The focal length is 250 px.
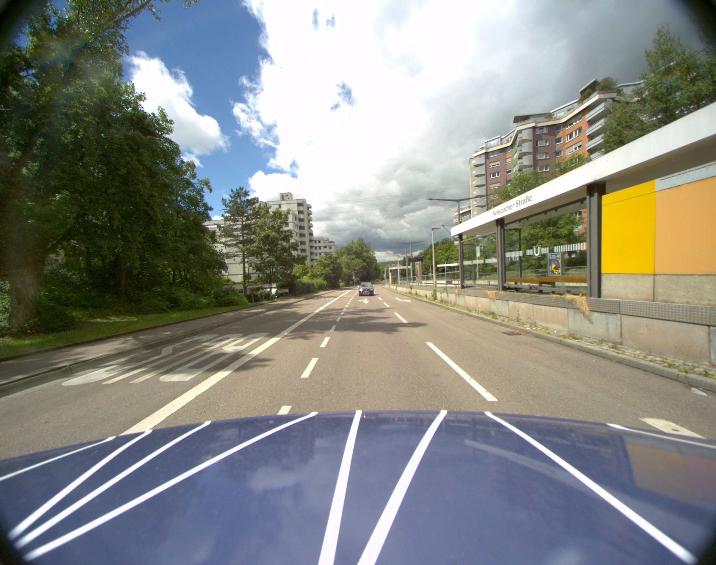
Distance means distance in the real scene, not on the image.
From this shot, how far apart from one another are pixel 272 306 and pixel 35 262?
36.0 ft

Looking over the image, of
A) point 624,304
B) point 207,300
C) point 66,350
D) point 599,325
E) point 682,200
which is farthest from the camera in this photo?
point 207,300

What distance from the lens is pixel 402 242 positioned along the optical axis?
55531 mm

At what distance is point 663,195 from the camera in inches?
156

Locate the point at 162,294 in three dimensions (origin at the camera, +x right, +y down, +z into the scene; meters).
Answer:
(-13.80, 0.65, 17.59)

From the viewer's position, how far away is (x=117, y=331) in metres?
8.61

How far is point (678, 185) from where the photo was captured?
3.80 m

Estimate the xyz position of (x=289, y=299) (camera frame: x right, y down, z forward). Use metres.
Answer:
(-6.97, 1.41, 25.19)

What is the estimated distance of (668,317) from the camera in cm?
400

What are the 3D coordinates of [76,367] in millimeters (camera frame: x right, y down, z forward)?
(-5757, 1672, 5107)

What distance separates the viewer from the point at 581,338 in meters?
5.61

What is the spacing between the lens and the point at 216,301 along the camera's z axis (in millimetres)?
18582

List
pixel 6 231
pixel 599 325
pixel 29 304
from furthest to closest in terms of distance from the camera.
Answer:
pixel 29 304 > pixel 6 231 > pixel 599 325

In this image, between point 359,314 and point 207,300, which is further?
point 207,300

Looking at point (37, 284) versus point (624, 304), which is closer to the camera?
point (624, 304)

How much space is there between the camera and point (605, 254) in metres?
4.96

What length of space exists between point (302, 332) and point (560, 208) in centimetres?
847

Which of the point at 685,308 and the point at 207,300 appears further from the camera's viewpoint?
the point at 207,300

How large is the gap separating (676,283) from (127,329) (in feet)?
47.1

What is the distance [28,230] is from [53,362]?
167 inches

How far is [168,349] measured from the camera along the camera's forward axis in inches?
273

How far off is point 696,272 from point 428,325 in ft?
20.3

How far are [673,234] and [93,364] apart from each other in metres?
10.8
